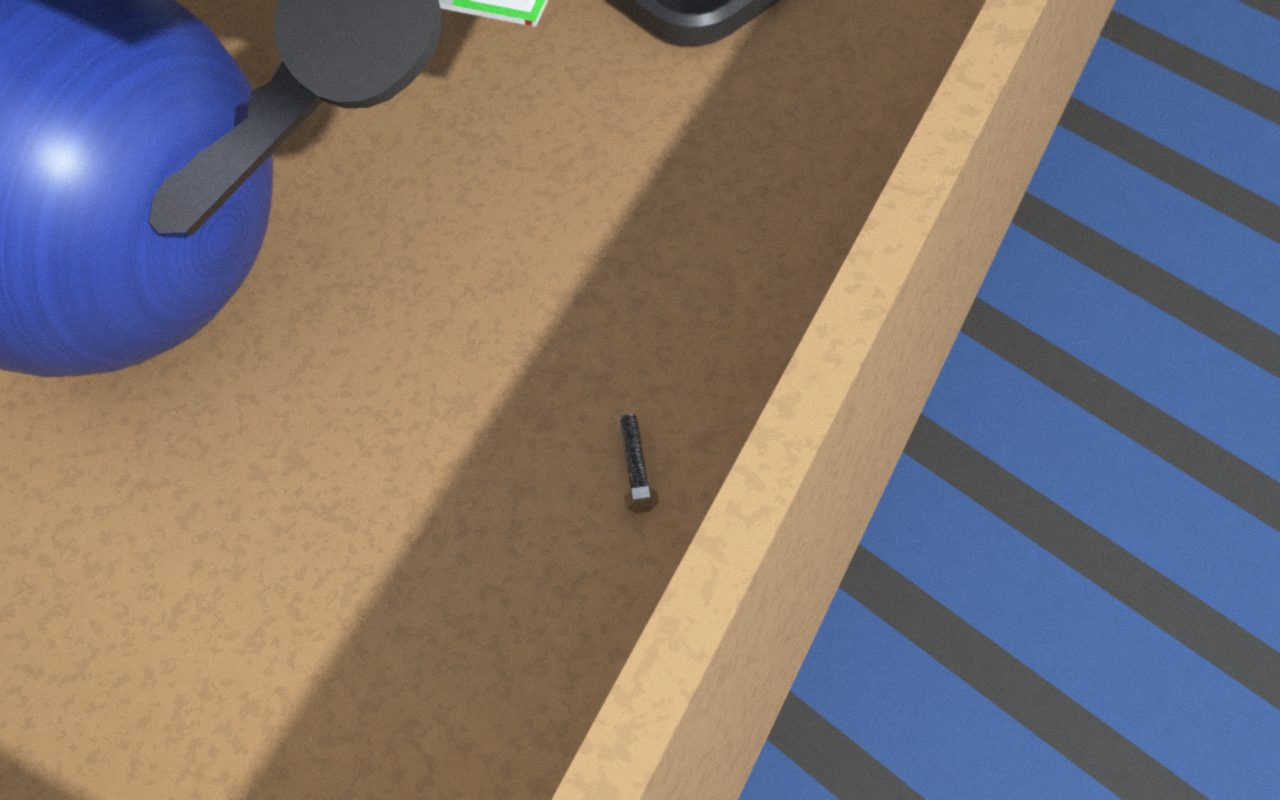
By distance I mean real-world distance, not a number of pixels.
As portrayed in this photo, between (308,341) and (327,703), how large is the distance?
67mm

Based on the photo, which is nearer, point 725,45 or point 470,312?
point 470,312

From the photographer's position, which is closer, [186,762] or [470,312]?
[186,762]

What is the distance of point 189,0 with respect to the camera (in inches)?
11.16

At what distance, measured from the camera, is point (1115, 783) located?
19.0cm

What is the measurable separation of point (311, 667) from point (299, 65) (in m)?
0.09

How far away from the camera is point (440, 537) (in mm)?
212

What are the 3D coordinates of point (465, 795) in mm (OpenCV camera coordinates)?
(-25, 57, 190)

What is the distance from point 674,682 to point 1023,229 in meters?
0.15

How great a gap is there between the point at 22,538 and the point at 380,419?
6.0 centimetres

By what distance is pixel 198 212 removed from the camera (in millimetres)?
189

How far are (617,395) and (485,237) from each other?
0.04 m

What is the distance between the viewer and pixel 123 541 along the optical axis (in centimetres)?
21.4

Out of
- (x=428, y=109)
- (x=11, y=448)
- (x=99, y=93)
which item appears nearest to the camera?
(x=99, y=93)

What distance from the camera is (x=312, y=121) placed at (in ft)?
0.86

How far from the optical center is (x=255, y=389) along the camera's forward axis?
22.9cm

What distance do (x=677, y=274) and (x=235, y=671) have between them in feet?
0.33

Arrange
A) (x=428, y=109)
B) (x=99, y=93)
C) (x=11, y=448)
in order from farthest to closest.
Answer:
(x=428, y=109), (x=11, y=448), (x=99, y=93)

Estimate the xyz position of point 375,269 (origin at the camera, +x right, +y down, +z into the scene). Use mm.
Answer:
(-48, -24, 242)

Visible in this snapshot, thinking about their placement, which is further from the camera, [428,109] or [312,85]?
[428,109]

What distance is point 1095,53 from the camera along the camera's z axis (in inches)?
10.51

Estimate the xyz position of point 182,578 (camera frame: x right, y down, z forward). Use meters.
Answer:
(-0.073, 0.028, 0.210)

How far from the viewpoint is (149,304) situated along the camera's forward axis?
0.20m
